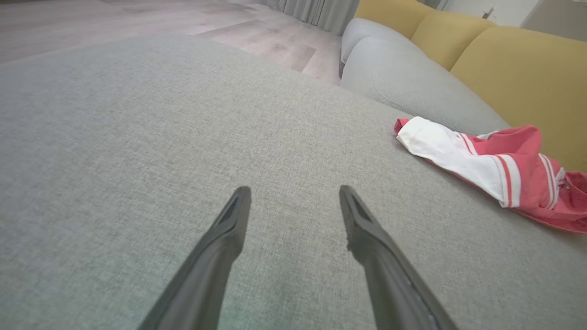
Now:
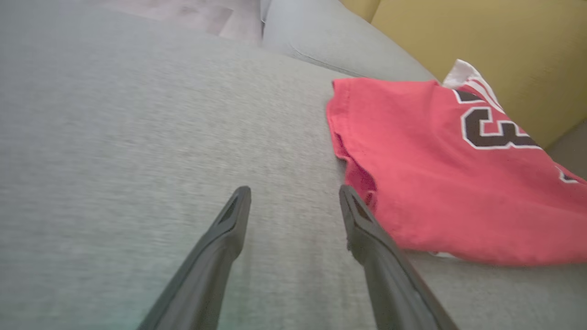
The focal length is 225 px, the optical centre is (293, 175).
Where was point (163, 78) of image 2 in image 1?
[308, 115]
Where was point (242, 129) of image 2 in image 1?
[362, 158]
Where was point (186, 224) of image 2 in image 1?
[338, 212]
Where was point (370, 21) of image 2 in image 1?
[449, 69]
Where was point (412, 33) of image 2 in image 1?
[494, 86]
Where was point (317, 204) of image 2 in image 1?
[417, 220]
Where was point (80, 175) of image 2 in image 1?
[279, 170]
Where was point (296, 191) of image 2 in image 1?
[402, 208]
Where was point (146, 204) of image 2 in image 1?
[315, 195]
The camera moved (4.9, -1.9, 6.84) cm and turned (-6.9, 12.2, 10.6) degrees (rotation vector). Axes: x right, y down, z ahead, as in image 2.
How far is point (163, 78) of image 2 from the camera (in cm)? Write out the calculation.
In image 1: (308, 115)
Lens distortion: small
Without the rotation = (308, 115) rotated by (6.9, -12.2, -10.6) degrees = (245, 87)
Parallax in x = 245 - 163 = 82 px
Pixels from centre = 245 - 293 = -48 px
Depth = (focal length * move right - pixels from centre * move ahead) / parallax = (225 * 4.9 - (-48) * 6.84) / 82 = (1102.5 - (-328.32)) / 82 = 1430.82 / 82 = 17.4 cm
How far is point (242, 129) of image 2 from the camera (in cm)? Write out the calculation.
In image 1: (362, 158)
Lens distortion: small
Without the rotation = (362, 158) rotated by (6.9, -12.2, -10.6) degrees = (306, 124)
Parallax in x = 306 - 242 = 64 px
Pixels from centre = 306 - 293 = 13 px
Depth = (focal length * move right - pixels from centre * move ahead) / parallax = (225 * 4.9 - 13 * 6.84) / 64 = (1102.5 - 88.92) / 64 = 1013.58 / 64 = 15.8 cm
